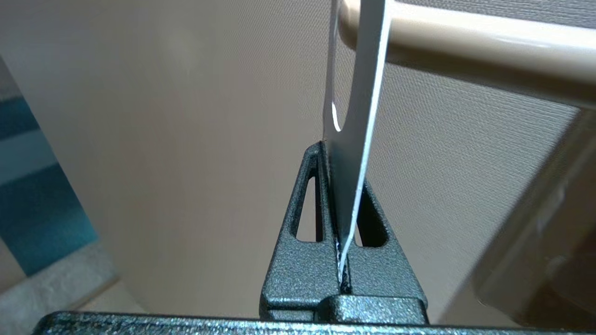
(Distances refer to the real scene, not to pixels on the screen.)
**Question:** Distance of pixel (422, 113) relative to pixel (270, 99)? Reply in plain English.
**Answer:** A string stretched from pixel (270, 99) to pixel (422, 113) would measure 11.1cm.

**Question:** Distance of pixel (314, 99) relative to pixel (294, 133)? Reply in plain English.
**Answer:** A string stretched from pixel (294, 133) to pixel (314, 99) would measure 3.6cm.

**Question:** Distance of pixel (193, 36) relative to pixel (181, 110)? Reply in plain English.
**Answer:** A string stretched from pixel (181, 110) to pixel (193, 36) would measure 8.7cm.

